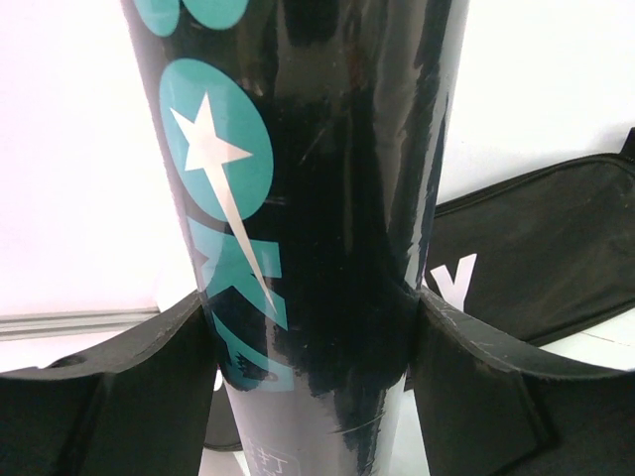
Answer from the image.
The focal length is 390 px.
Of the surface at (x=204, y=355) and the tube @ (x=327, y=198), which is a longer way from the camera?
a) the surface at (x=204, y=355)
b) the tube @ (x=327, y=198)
a)
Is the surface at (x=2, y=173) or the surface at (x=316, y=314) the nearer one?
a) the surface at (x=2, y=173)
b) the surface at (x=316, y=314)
b)
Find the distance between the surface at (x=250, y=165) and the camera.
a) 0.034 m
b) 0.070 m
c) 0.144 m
b)
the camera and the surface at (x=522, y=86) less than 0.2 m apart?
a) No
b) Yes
a)
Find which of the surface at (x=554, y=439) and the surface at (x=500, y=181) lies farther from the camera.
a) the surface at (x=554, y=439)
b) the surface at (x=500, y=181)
b)
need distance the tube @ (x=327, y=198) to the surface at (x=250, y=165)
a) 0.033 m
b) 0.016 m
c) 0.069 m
b)
